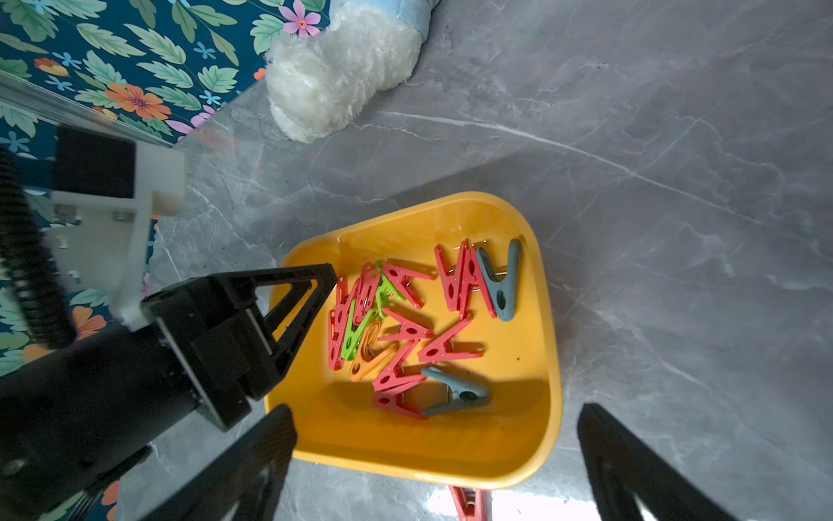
1. As seen in the picture, which way should the gripper move horizontally to close the gap between itself and the red A-shaped plastic clothespin at (x=412, y=331)?
[1] left
[2] right
[1] left
2. For avoiding the shallow yellow plastic storage box at (x=484, y=447), which lateral direction is correct for the gripper?
[1] right
[2] left
[2] left
3. In the picture, does the path from the shallow yellow plastic storage box at (x=484, y=447) to the red A-shaped plastic clothespin at (x=412, y=331) go down or up?
[1] up
[2] down
[1] up
4. Is the shallow yellow plastic storage box at (x=484, y=447) down or up from the red peg at (x=437, y=351) as it appears in the image?
[1] up
[2] down
[2] down
